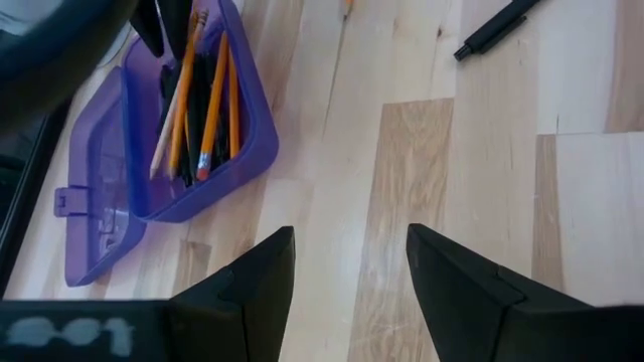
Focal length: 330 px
Given that the orange pencil seen at x=222, y=55 won't move, must the black pen seen at x=510, y=18 go left or right to reach it? Answer in JSON. -> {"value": "left"}
Does a forward move of 2 in leave the gripper's fingertips short of the black pen seen at x=510, y=18? Answer in JSON. -> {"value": true}
Seen from the camera, does the black pen seen at x=510, y=18 have to move closer or farther to get over to the orange pencil seen at x=222, y=55? Answer in JSON. -> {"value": "farther"}
